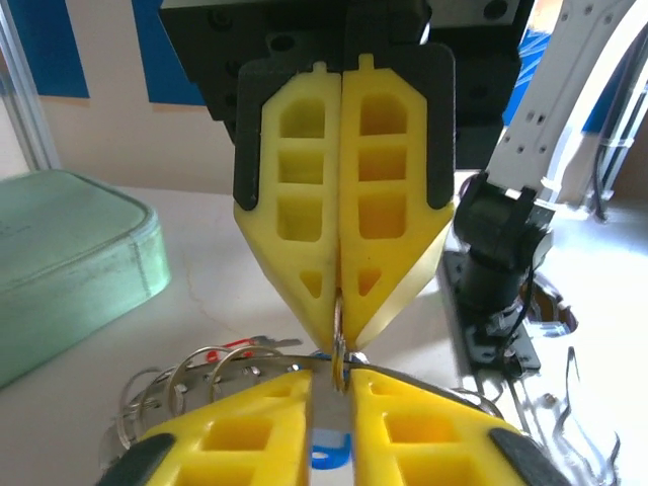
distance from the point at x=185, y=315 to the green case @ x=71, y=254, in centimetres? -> Somewhere around 12.5 cm.
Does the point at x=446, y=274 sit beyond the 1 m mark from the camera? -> No.
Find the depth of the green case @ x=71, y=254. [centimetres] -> It's roughly 36.5 cm from the lens.
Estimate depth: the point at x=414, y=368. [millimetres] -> Around 379 mm.
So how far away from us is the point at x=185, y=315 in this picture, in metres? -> Roughly 0.427 m from the viewpoint.
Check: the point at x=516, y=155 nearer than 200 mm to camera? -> No.
